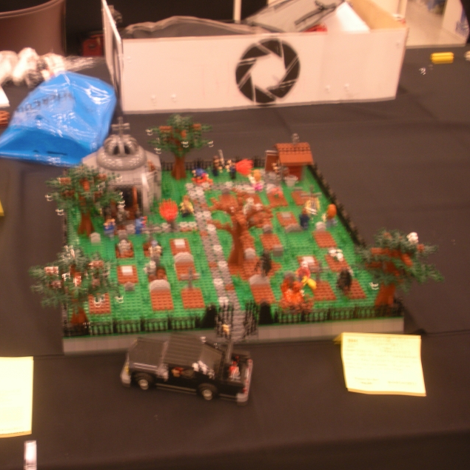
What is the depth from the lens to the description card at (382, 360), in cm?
99.0
